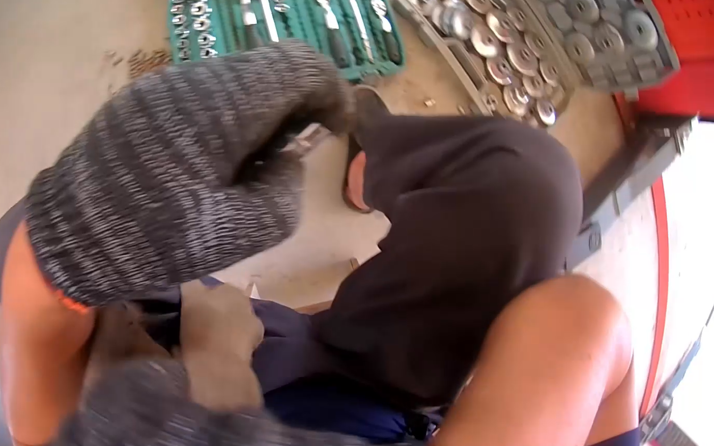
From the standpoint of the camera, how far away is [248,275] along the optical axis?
674 mm

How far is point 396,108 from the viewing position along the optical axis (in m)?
0.664

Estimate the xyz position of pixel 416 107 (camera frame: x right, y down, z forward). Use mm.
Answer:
(136, -252, 663)

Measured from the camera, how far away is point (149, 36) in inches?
20.71

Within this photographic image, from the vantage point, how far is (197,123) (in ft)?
0.266

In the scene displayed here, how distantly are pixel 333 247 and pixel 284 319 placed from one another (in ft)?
1.125

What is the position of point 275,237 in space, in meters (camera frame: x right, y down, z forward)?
(-0.032, 0.006, 0.123)

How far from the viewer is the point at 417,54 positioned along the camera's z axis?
63.8 centimetres

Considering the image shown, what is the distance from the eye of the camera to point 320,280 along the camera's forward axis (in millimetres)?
715

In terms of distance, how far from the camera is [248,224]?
0.113 meters

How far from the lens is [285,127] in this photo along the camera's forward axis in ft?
0.492

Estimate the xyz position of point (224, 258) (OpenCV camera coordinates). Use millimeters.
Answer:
(-50, 13, 112)

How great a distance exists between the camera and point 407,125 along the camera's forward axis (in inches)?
16.36
